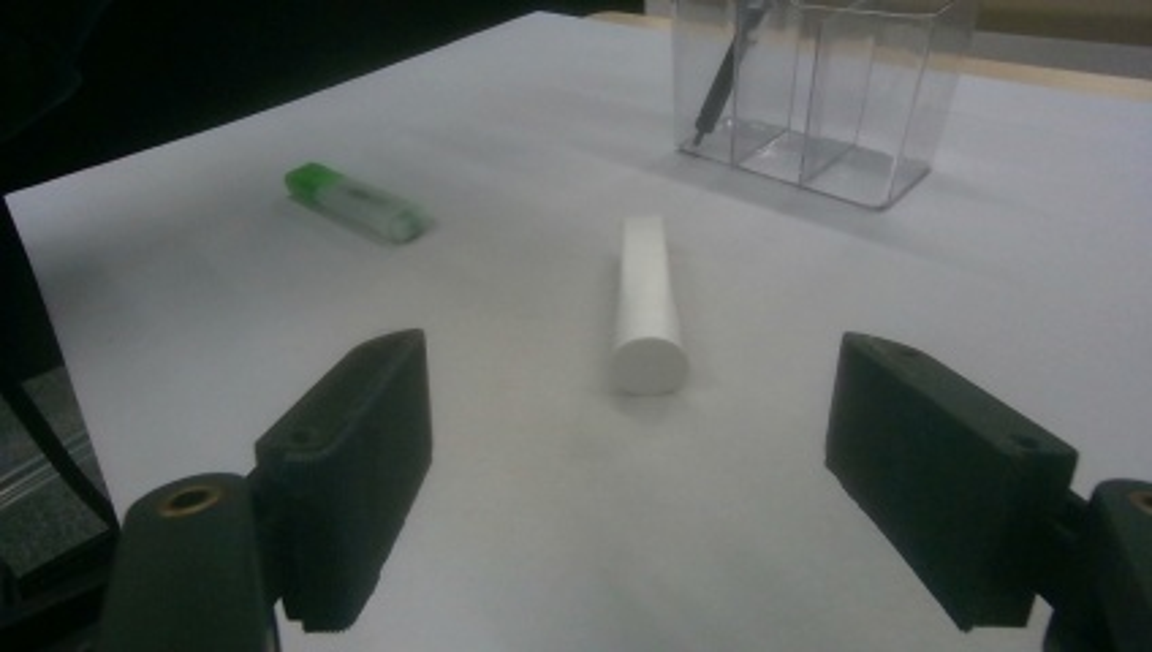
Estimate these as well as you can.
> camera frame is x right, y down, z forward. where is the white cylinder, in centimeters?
(2.6, 1.2, 20.0)
